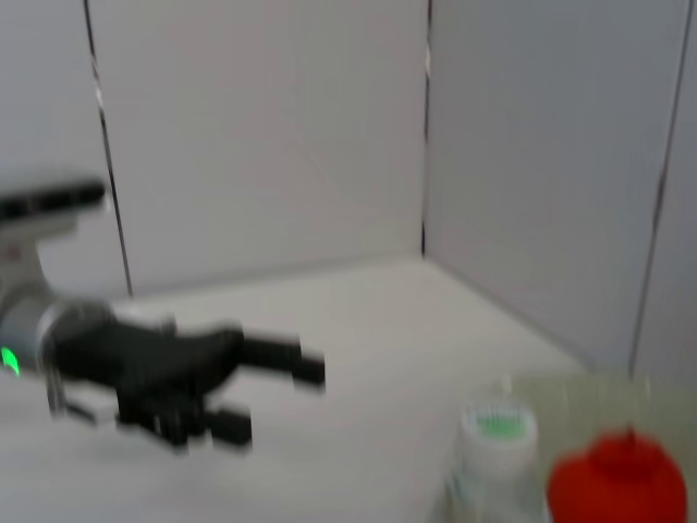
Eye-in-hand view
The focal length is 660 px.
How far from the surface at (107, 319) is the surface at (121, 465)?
148 mm

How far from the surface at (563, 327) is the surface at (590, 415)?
174 mm

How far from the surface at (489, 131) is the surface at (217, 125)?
324 mm

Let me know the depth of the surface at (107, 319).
440 mm

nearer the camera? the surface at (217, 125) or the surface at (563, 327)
the surface at (563, 327)

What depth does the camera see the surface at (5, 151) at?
734 mm

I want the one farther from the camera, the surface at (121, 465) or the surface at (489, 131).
the surface at (489, 131)

